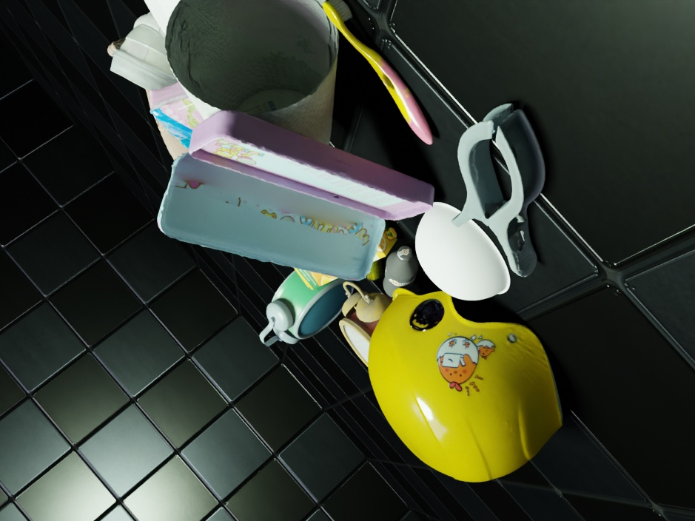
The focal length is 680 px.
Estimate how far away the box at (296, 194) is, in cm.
59.0
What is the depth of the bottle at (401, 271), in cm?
77.5
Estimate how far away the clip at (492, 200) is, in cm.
50.8
